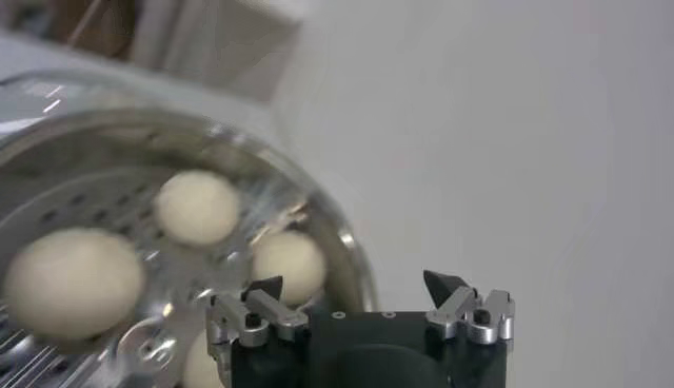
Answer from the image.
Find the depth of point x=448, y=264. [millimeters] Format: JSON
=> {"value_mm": 494}
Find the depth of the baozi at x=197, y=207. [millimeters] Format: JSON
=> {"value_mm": 314}
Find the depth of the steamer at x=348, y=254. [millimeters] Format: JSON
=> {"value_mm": 361}
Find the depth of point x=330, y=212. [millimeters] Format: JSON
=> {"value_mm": 389}
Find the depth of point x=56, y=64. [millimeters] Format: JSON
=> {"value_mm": 569}
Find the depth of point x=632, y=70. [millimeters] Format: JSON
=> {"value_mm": 365}
